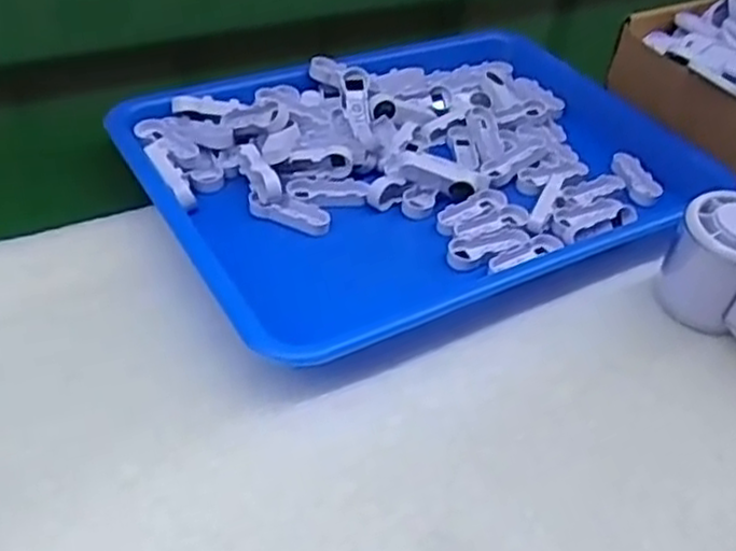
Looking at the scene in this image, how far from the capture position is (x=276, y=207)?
465 mm

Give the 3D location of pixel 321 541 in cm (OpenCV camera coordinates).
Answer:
(-1.8, 10.5, 31.6)

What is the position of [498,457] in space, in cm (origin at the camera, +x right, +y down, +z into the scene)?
(6.0, 8.4, 36.4)

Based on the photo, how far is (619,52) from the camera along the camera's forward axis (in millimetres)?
580

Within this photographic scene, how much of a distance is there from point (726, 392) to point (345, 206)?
236 millimetres

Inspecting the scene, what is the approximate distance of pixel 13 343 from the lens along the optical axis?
40.0 cm

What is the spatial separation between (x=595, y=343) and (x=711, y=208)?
0.317ft

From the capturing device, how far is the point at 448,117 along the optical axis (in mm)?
556

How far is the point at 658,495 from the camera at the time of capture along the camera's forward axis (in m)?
0.349

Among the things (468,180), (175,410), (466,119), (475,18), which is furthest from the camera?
(475,18)

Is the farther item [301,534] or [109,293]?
[109,293]

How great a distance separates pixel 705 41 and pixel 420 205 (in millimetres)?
249

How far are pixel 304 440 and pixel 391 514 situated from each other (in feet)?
0.170

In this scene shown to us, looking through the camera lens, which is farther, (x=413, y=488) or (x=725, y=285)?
(x=725, y=285)

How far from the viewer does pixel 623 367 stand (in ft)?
1.361

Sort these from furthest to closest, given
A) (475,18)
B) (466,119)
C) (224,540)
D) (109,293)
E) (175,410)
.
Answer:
(475,18), (466,119), (109,293), (175,410), (224,540)

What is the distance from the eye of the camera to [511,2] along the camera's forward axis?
116.5 cm

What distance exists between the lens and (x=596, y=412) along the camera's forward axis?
388 mm

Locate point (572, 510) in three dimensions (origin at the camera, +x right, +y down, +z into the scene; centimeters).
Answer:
(8.8, 10.2, 34.2)

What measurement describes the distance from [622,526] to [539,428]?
6.1cm

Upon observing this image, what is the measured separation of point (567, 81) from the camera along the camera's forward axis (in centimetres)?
60.6

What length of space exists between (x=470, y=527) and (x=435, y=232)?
0.640 feet
